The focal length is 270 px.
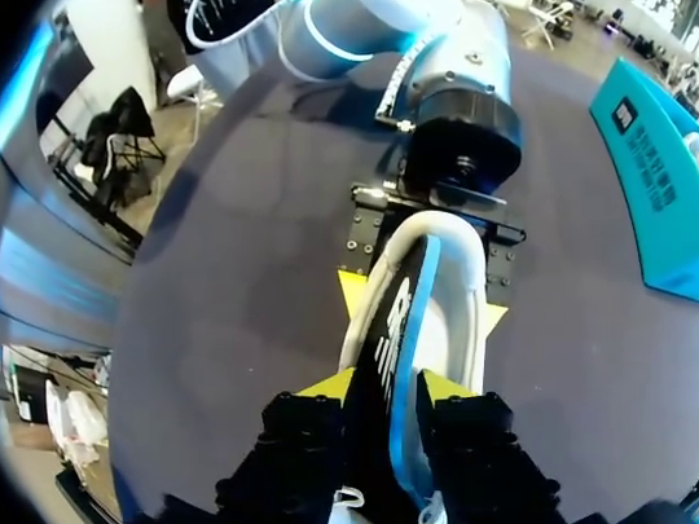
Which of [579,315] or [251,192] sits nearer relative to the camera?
[579,315]

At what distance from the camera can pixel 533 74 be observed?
347 millimetres

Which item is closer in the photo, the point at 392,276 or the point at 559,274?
the point at 392,276

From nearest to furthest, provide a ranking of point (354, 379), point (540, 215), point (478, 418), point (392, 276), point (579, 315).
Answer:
point (478, 418) → point (354, 379) → point (392, 276) → point (579, 315) → point (540, 215)

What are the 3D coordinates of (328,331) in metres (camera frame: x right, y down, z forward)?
(-0.018, 0.057, 0.219)

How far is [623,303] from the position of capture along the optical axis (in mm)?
181

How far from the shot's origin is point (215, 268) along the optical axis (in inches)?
10.07

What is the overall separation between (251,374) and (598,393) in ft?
1.077

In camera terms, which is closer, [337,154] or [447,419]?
[447,419]

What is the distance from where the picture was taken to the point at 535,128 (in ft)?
0.931

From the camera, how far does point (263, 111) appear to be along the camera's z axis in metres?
0.346

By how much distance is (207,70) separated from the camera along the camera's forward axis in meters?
0.802

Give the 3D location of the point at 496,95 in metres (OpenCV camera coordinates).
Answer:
(0.113, -0.138, 0.167)

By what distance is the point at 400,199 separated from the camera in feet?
0.619

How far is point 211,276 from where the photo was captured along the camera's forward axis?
0.253m

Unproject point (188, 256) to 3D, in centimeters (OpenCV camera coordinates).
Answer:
(-18.1, -0.7, 26.7)

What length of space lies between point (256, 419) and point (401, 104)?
0.308 m

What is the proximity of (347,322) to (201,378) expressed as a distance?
0.154m

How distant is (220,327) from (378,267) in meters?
0.175

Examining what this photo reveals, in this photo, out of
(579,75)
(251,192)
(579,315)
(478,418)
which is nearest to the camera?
(478,418)

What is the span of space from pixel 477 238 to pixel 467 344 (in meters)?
0.052

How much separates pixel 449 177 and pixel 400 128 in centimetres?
7.2

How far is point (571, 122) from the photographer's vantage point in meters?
0.288
